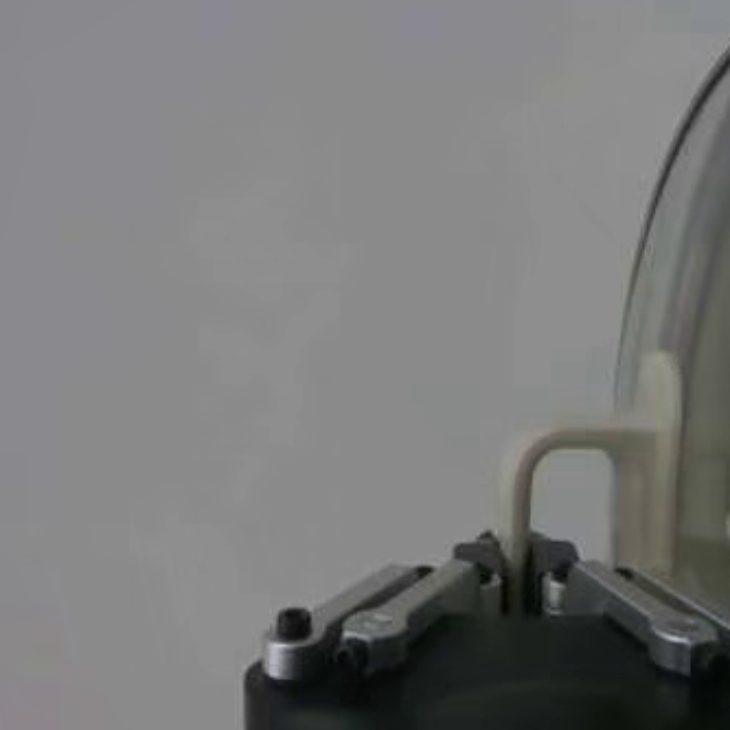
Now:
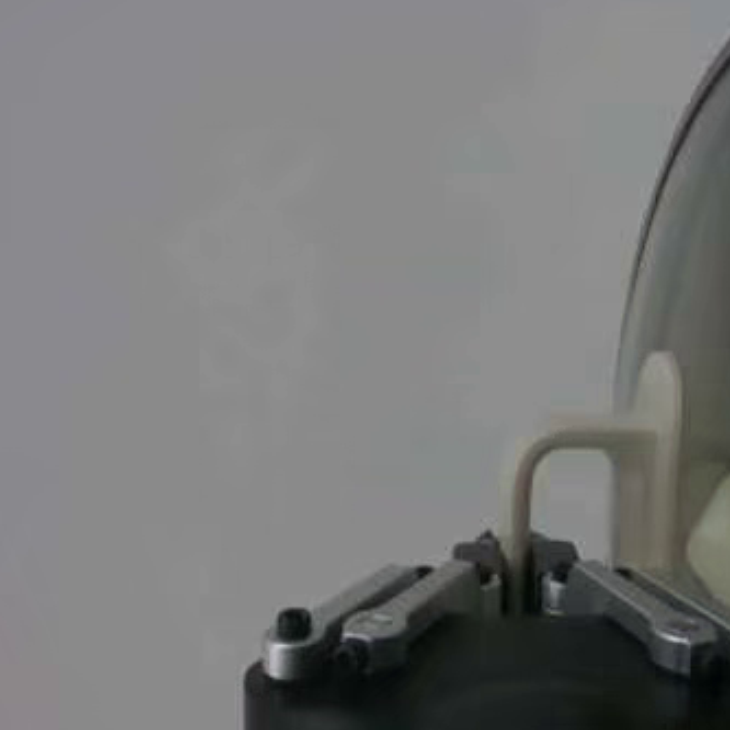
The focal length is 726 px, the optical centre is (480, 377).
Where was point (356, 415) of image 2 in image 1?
[379, 396]
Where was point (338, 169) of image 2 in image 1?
[366, 149]
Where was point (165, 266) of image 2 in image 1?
[192, 243]
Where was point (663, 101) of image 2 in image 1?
[691, 86]
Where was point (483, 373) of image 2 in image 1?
[507, 356]
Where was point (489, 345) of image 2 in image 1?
[514, 327]
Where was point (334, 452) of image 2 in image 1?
[357, 433]
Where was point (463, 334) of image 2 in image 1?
[488, 316]
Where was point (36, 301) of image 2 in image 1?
[62, 277]
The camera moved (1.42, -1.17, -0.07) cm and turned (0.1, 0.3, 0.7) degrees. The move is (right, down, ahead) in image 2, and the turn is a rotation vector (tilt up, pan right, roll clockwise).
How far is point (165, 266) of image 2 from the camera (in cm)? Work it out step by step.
Same point in image 1: (192, 243)
Lens distortion: small
Without the rotation = (192, 243) rotated by (-0.1, -0.3, -0.7) degrees = (186, 248)
Parallax in x = 186 - 165 = 21 px
Pixels from centre = 186 - 480 = -294 px
Depth = (focal length · move right - pixels from centre · move ahead) / parallax = (726 · 1.42 - (-294) · (-0.07)) / 21 = (1030.92 - 20.58) / 21 = 1010.34 / 21 = 48.1 cm
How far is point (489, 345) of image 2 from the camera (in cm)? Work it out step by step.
Same point in image 1: (514, 327)
Lens distortion: small
Without the rotation = (514, 327) rotated by (-0.1, -0.3, -0.7) degrees = (510, 328)
Parallax in x = 510 - 489 = 21 px
Pixels from centre = 510 - 480 = 30 px
Depth = (focal length · move right - pixels from centre · move ahead) / parallax = (726 · 1.42 - 30 · (-0.07)) / 21 = (1030.92 - (-2.1)) / 21 = 1033.02 / 21 = 49.2 cm
